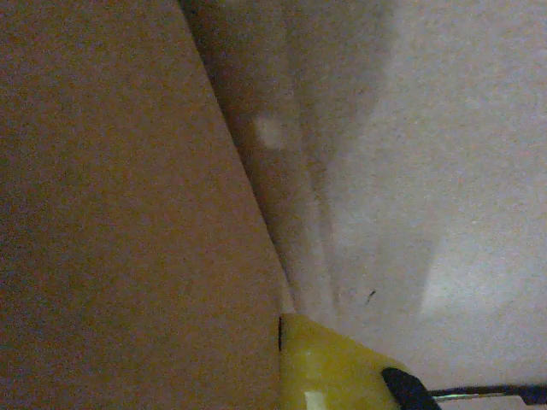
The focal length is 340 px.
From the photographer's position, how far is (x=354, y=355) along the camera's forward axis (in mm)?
68

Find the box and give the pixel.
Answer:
[111, 213]

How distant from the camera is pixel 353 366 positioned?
66mm
